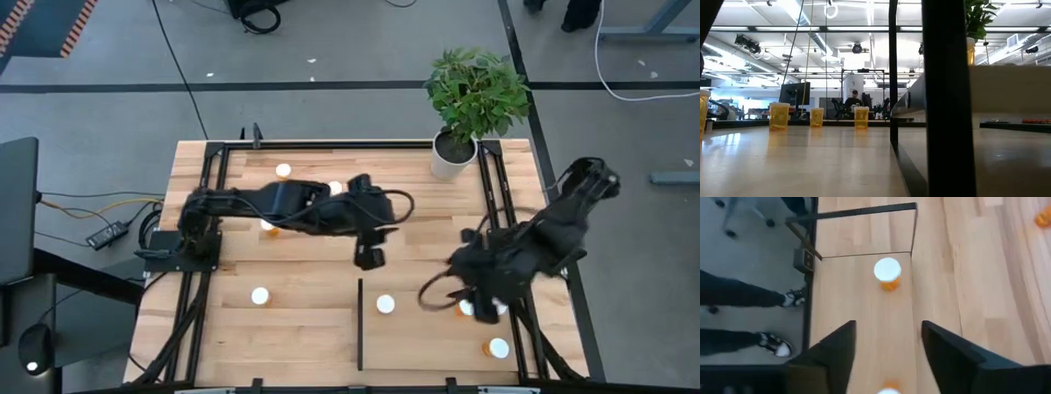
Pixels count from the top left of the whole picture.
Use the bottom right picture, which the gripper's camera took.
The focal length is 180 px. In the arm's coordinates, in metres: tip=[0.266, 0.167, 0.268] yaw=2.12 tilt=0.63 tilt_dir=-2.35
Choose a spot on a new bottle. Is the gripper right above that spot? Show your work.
New bottle: at (887, 273)
Going straight down, the gripper lands at: (900, 338)
Gap right in the image: about -0.018 m
Gap up in the image: about 0.103 m
Image right, in the arm's axes = (cos(yaw), sin(yaw)) = (cos(2.12), sin(2.12)) = (-0.522, 0.853)
Image up, in the arm's axes = (-sin(yaw), cos(yaw)) = (-0.853, -0.522)
Move = gap right * image right + gap up * image up = -0.018 * (-0.522, 0.853) + 0.103 * (-0.853, -0.522) = (-0.078, -0.069) m
New position = tip + move = (0.266, 0.167) + (-0.078, -0.069) = (0.188, 0.098) m
Distance to move = sqrt((-0.078)^2 + (-0.069)^2) = 0.104 m
Lined up (within 0.02 m)? 0.104 >= 0.02, so no
